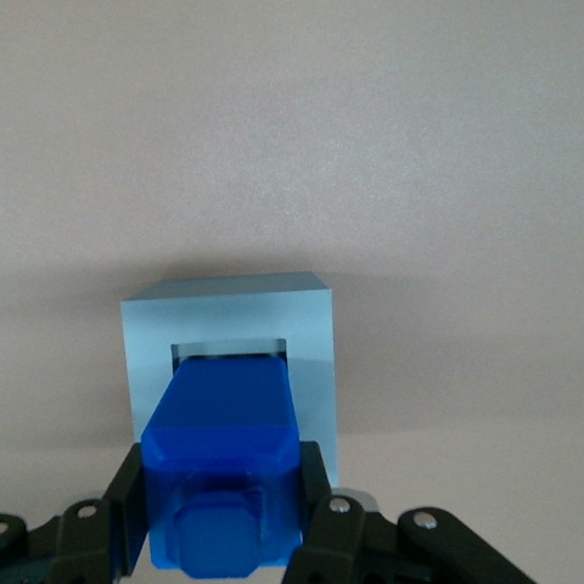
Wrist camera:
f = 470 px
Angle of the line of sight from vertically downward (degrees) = 9
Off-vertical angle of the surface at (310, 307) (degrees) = 89
